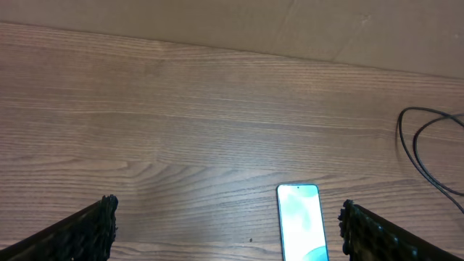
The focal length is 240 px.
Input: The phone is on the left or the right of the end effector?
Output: That's right.
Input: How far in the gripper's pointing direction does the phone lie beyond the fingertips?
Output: 231 millimetres.
